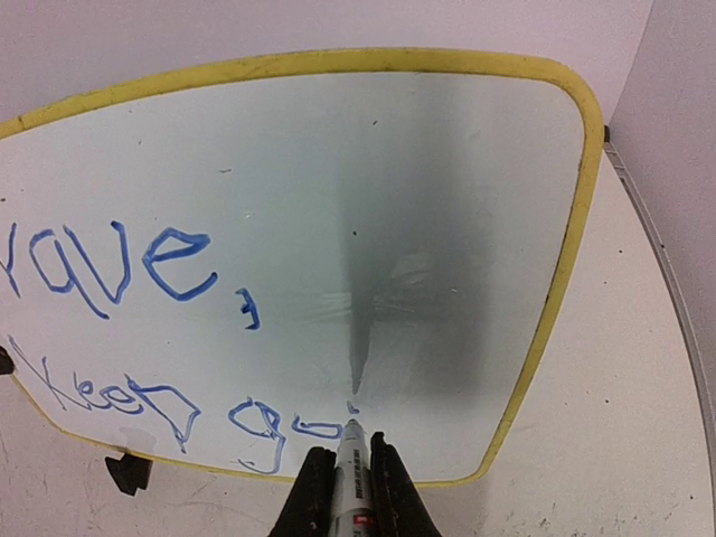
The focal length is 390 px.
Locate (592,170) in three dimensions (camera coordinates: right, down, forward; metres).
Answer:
(0.068, -0.027, 0.091)

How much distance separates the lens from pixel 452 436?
0.535 feet

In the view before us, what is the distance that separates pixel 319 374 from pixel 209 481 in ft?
0.504

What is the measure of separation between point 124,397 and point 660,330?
391mm

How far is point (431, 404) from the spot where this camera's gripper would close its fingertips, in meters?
0.064

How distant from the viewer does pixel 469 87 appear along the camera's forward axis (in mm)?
83

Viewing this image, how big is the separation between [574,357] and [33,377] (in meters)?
0.373

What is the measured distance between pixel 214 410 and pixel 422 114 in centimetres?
15.2

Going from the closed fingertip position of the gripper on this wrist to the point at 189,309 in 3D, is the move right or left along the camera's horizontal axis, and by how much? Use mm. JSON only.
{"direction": "left", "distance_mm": 59}

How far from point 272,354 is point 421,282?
62mm

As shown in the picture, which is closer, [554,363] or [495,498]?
[495,498]

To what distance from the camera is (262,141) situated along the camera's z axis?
0.094m

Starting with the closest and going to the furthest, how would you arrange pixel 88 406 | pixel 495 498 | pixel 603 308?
pixel 88 406
pixel 495 498
pixel 603 308

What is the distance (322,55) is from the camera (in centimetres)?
8.1

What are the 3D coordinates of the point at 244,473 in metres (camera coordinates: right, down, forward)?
(-0.063, 0.124, 0.203)

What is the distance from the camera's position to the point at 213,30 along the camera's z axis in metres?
0.374

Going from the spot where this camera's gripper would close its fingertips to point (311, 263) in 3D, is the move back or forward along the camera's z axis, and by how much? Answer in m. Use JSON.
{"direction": "forward", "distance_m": 0.021}

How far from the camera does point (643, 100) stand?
0.327 m

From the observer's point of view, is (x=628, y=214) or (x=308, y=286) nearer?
(x=308, y=286)

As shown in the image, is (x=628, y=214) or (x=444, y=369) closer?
(x=444, y=369)

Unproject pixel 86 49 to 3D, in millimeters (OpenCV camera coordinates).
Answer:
(-359, -297, 384)

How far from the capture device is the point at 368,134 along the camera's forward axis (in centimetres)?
9.2

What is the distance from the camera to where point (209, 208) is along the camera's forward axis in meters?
0.106

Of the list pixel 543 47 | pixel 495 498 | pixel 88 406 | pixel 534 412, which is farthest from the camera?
pixel 543 47

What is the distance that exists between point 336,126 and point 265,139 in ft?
0.061

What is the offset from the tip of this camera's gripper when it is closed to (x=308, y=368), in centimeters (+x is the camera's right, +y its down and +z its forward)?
(-1.8, -1.3, 4.8)

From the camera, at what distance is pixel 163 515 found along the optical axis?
20.5cm
